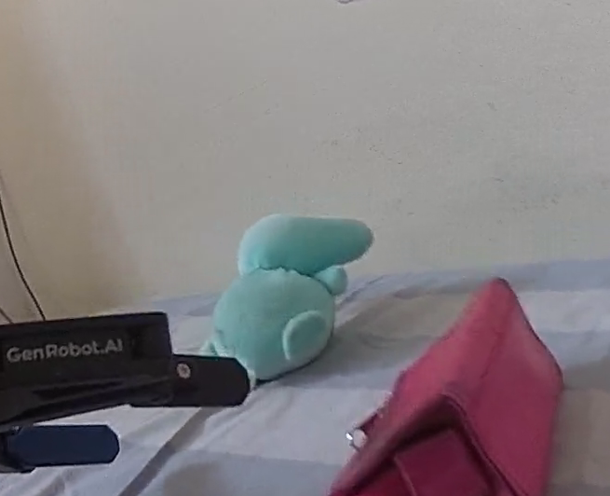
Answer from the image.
| the point at column 64, row 283 camera depth | 779 mm |
| estimated 3D distance, the point at column 538, row 144 to the point at column 64, row 283 | 565 mm |
| measured distance the point at column 288, row 172 to the point at column 423, row 116 | 126 mm |
| depth reading for the point at column 418, row 126 | 468 mm |
